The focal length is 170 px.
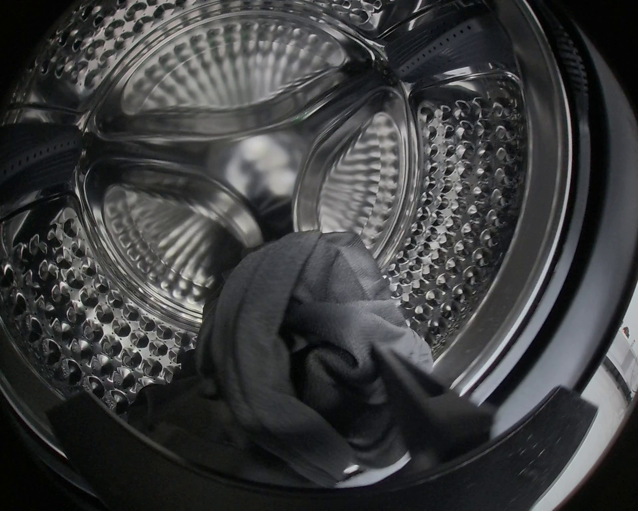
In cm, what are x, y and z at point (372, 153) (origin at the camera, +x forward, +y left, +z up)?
(22.8, -8.2, 15.0)

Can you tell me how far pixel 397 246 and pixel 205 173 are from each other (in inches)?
11.89

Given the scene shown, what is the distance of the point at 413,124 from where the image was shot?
0.209 metres

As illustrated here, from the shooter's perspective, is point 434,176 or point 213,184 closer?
point 213,184

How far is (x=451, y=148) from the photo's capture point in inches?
6.93

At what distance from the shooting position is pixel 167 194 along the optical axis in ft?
0.477

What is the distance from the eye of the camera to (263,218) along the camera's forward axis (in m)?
0.179

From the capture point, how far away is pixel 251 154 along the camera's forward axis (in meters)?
0.153

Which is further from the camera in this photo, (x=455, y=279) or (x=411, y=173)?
(x=411, y=173)

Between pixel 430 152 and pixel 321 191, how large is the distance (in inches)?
7.36

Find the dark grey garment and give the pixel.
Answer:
[298, 333]

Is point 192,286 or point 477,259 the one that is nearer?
point 477,259

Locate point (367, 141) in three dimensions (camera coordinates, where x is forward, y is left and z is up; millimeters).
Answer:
(209, -69, 158)

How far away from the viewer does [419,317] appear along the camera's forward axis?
21.8 centimetres

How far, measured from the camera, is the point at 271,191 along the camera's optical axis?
17.2 centimetres

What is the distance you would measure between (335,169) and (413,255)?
0.594 ft

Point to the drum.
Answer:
[220, 67]

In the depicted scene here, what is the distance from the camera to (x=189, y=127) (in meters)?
0.124

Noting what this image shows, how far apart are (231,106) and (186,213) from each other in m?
0.123
